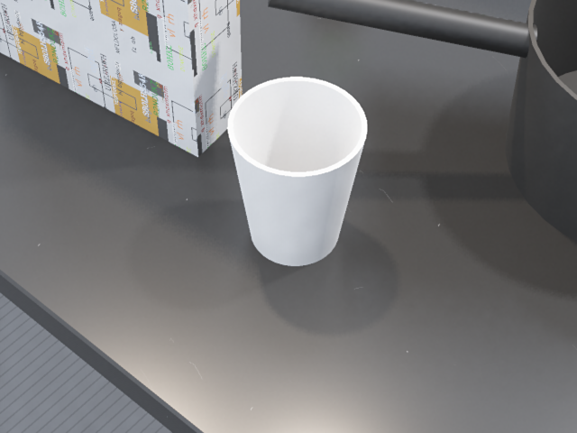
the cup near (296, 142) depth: 76 cm
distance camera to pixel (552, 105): 72 cm
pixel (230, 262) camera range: 76 cm
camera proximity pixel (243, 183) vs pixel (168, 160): pixel (243, 183)
